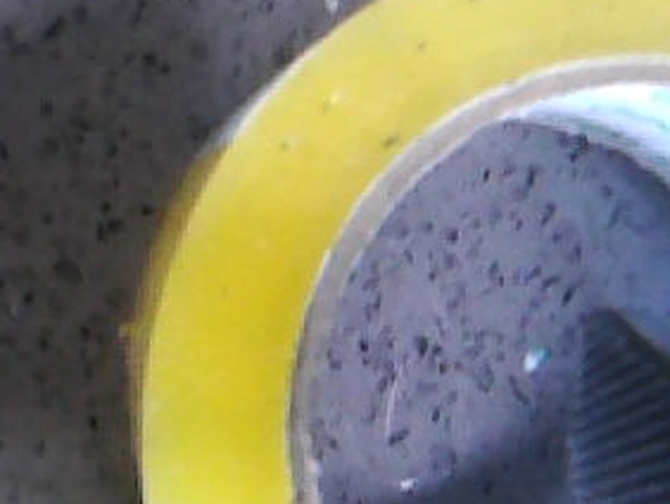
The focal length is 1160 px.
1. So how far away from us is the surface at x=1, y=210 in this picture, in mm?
Roughly 169 mm
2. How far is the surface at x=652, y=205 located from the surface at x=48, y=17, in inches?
Roughly 3.8 in
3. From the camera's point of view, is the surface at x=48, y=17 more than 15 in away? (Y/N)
N
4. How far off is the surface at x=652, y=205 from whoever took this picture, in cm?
Roughly 18.6 cm
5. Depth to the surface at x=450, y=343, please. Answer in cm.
Roughly 18.2 cm
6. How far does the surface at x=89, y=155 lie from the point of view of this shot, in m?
Roughly 0.171 m
